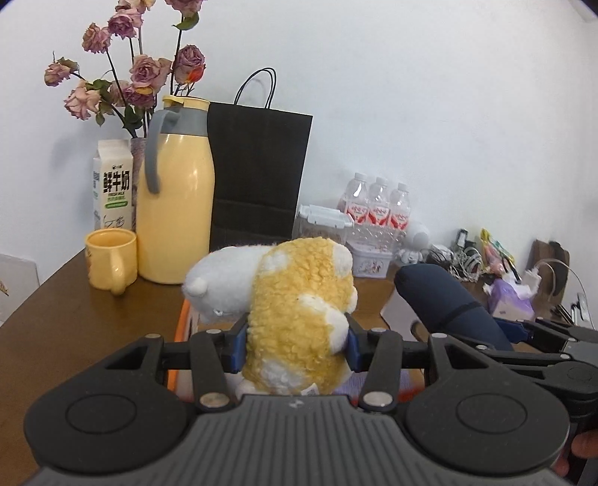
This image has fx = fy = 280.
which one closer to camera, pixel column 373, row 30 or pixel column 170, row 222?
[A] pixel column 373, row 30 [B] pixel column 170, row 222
B

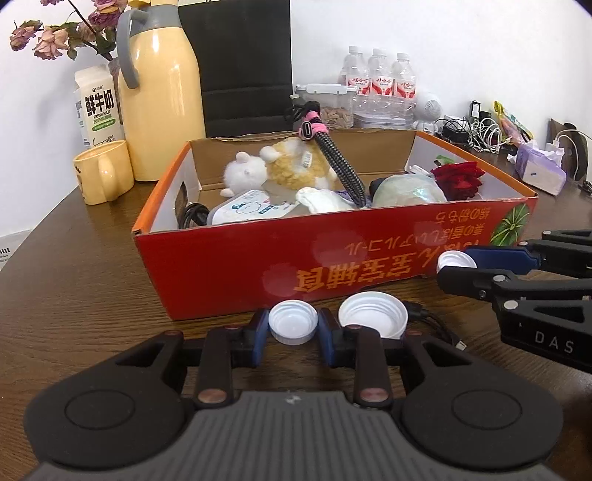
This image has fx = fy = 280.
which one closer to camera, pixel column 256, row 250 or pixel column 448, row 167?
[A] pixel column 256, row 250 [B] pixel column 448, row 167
A

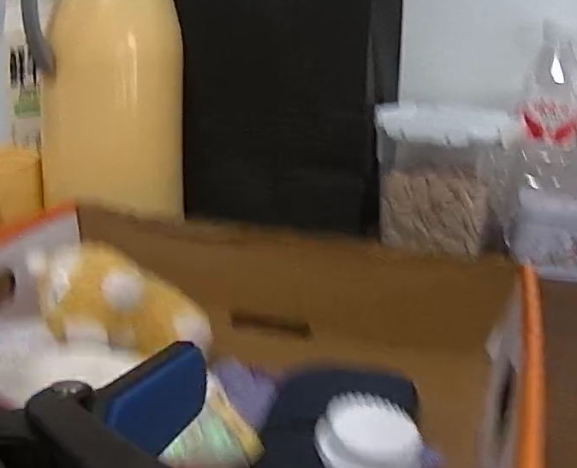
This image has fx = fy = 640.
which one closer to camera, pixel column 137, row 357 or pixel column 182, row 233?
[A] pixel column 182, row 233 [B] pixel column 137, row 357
B

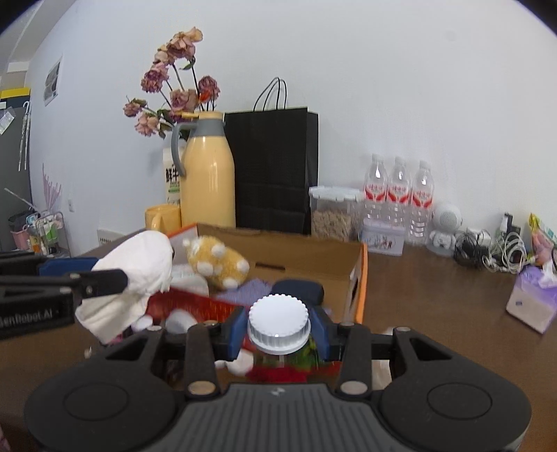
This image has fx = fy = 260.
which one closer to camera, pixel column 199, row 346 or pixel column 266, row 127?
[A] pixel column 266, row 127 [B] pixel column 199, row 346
B

